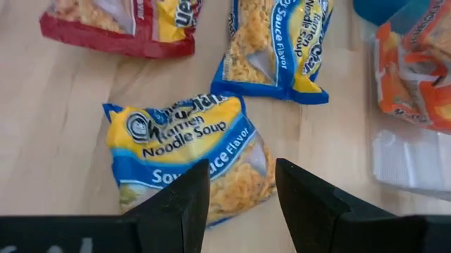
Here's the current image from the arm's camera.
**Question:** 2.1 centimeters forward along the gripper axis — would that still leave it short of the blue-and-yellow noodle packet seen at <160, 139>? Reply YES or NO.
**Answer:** YES

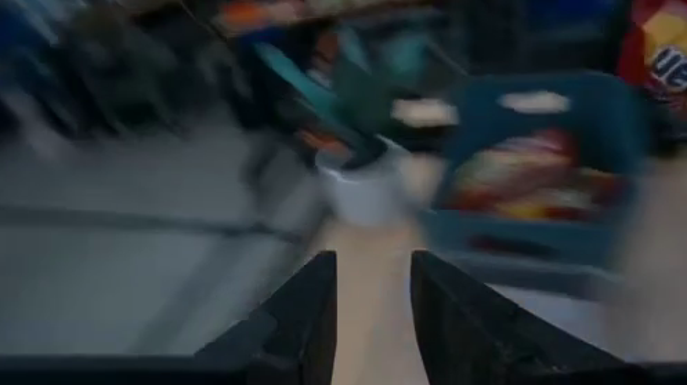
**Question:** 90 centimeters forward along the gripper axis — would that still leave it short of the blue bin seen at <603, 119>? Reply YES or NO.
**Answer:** NO

